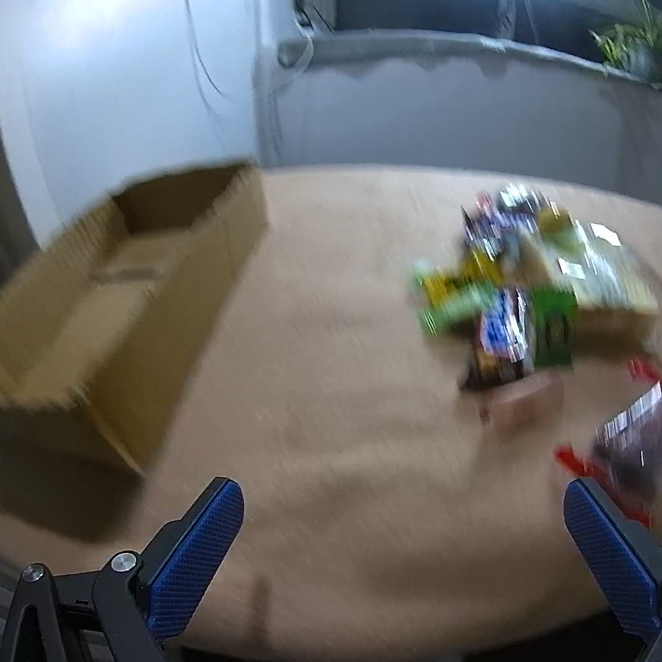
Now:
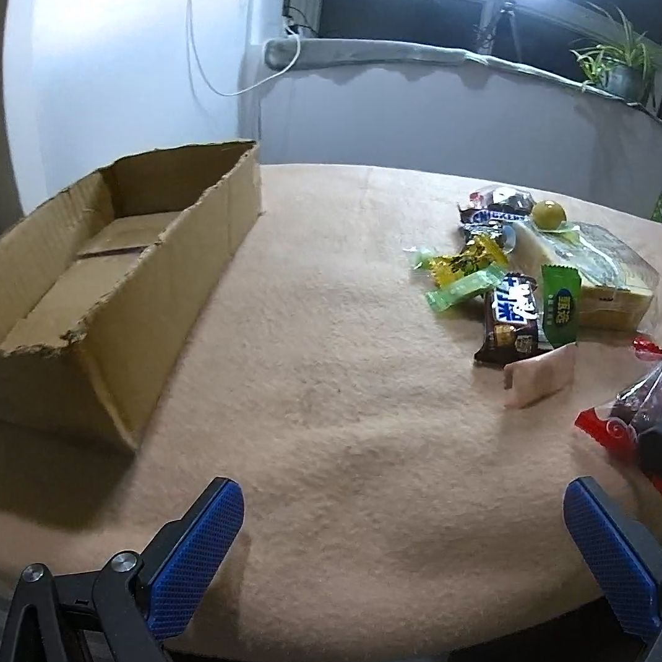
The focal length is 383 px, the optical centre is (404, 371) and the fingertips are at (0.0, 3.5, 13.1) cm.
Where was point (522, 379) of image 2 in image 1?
[501, 413]
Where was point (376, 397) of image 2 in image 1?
[357, 428]
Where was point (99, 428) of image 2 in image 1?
[109, 457]
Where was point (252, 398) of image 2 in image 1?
[245, 429]
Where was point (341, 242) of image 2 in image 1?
[343, 259]
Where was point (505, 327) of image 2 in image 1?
[489, 358]
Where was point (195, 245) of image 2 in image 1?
[198, 274]
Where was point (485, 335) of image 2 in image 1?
[471, 364]
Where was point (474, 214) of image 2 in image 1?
[480, 221]
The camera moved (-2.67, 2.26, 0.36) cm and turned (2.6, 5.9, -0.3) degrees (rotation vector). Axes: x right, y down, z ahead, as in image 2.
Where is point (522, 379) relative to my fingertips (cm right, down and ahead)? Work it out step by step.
Match in image 1: (501, 413)
Lens distortion: small
Corrected for the turn = (501, 413) rotated by (-2.6, -5.9, 0.3) degrees = (460, 430)
Parallax in x = 460 − 522 = -62 px
Pixels from centre = 460 − 404 = 56 px
Depth = (focal length × move right − pixels from centre × move ahead) / parallax = (383 × (-2.67) − 56 × 0.36) / (-62) = (-1022.61 − 20.16) / (-62) = -1042.77 / (-62) = 16.8 cm
Right of the camera ≈ 5.4 cm
Down from the camera ≈ 0.3 cm
Offset = (right, down, depth) − fingertips = (5.4, 0.3, 16.8) − (0.0, 3.5, 13.1) = (5.4, -3.2, 3.7) cm
Between the fingers? no
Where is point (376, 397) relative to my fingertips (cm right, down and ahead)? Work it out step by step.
Match in image 1: (357, 428)
Lens distortion: small
Corrected for the turn = (357, 428) rotated by (-2.6, -5.9, 0.3) degrees = (315, 447)
Parallax in x = 315 − 376 = -61 px
Pixels from centre = 315 − 404 = -89 px
Depth = (focal length × move right − pixels from centre × move ahead) / parallax = (383 × (-2.67) − (-89) × 0.36) / (-61) = (-1022.61 − (-32.04)) / (-61) = -990.57 / (-61) = 16.2 cm
Right of the camera = (x − centre x) × depth / focal length = (376 − 404) × 16.2 / 383 = -1.2 cm
Down from the camera = (y − centre y) × depth / focal length = (397 − 371) × 16.2 / 383 = 1.1 cm
Offset = (right, down, depth) − fingertips = (-1.2, 1.1, 16.2) − (0.0, 3.5, 13.1) = (-1.2, -2.4, 3.1) cm
Between the fingers? no
